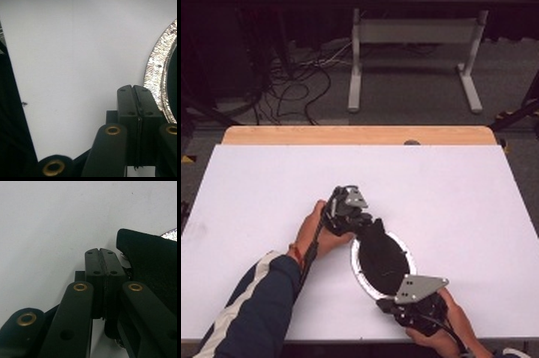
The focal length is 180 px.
<question>How far is pixel (146,154) from me, looking through this camera, in millimetres? Reply in plain English.</question>
<answer>Somewhere near 73 millimeters.</answer>
<question>How far is pixel (34,100) from me, looking through this camera, in millimetres? Reply in plain English.</question>
<answer>Somewhere near 127 millimeters.</answer>
<question>How far is pixel (2,26) from me, looking through this camera, in millimetres? Reply in plain English.</question>
<answer>Somewhere near 170 millimeters.</answer>
<question>How far is pixel (125,123) from me, looking through this camera, in millimetres? Reply in plain English.</question>
<answer>Somewhere near 72 millimeters.</answer>
<question>How far is pixel (101,100) from me, looking through this camera, in millimetres? Reply in plain English.</question>
<answer>Somewhere near 118 millimeters.</answer>
<question>How far is pixel (62,59) from me, looking through this camera, in millimetres? Reply in plain English.</question>
<answer>Somewhere near 141 millimeters.</answer>
<question>distance from pixel (125,123) to pixel (146,154), in millimetres? Reply in plain English.</question>
<answer>It's about 16 millimeters.</answer>
